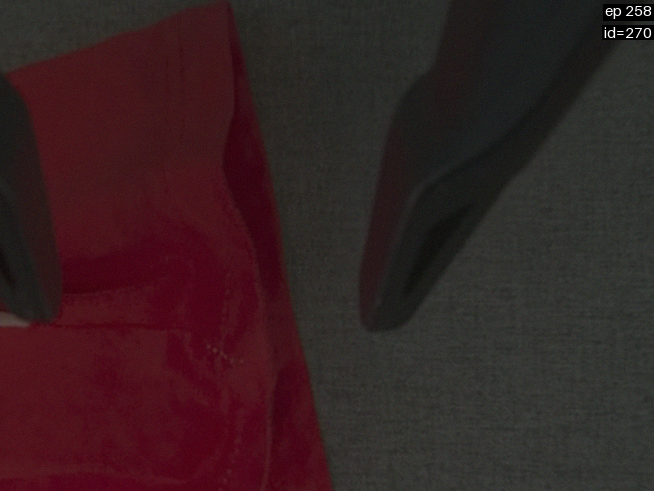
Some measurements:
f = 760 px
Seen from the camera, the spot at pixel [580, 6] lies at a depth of 67 millimeters.
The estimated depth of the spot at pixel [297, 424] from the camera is 193 millimeters.
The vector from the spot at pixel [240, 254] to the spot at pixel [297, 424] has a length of 64 millimeters.
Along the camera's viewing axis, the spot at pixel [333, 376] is 196 millimeters out.
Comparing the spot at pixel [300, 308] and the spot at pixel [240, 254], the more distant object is the spot at pixel [300, 308].
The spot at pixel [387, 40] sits 199 millimeters from the camera.
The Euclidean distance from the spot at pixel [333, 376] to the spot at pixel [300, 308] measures 20 millimeters.
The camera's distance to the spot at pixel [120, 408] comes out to 153 millimeters.
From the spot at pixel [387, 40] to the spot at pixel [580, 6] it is 136 millimeters.
